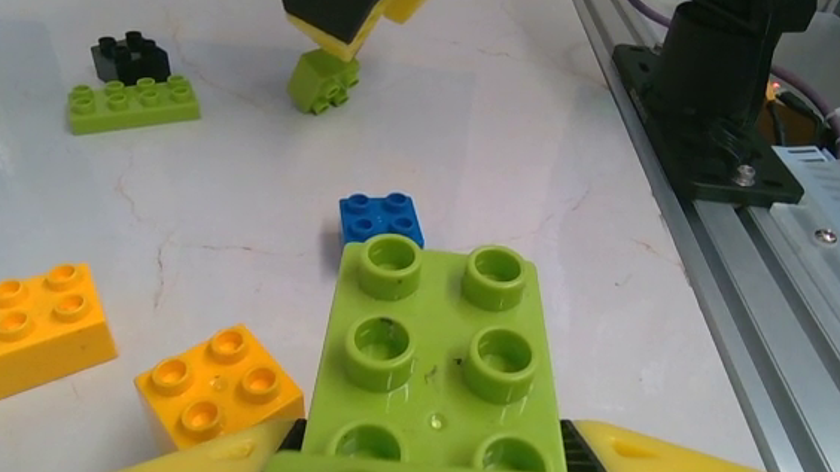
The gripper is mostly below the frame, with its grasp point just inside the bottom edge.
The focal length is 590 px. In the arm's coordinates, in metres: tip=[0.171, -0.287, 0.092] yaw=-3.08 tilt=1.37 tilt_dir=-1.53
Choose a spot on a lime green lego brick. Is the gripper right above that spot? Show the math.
Lime green lego brick: at (440, 346)
Spot straight below the gripper: (435, 450)
Offset right in the image ~ -0.001 m
Offset up in the image ~ 0.003 m
Image right, in the arm's axes = (cos(yaw), sin(yaw)) = (cos(-3.08), sin(-3.08)) = (-0.998, -0.062)
Image up, in the arm's axes = (-sin(yaw), cos(yaw)) = (0.062, -0.998)
Move = offset right * image right + offset up * image up = -0.001 * (-0.998, -0.062) + 0.003 * (0.062, -0.998) = (0.001, -0.003) m
Target = tip + move = (0.171, -0.287) + (0.001, -0.003) = (0.172, -0.290) m
Length of the move = sqrt(0.001**2 + (-0.003)**2) = 0.003 m
Lined up (within 0.02 m)? 0.003 < 0.02, so yes
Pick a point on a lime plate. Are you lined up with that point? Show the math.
Lime plate: at (134, 103)
Spot straight below the gripper: (435, 450)
Offset right in the image ~ -0.157 m
Offset up in the image ~ 0.240 m
Image right, in the arm's axes = (cos(yaw), sin(yaw)) = (cos(-3.08), sin(-3.08)) = (-0.998, -0.062)
Image up, in the arm's axes = (-sin(yaw), cos(yaw)) = (0.062, -0.998)
Move = offset right * image right + offset up * image up = -0.157 * (-0.998, -0.062) + 0.240 * (0.062, -0.998) = (0.172, -0.230) m
Target = tip + move = (0.171, -0.287) + (0.172, -0.230) = (0.343, -0.517) m
Length of the move = sqrt(0.172**2 + (-0.230)**2) = 0.287 m
Lined up (within 0.02 m)? 0.287 >= 0.02, so no
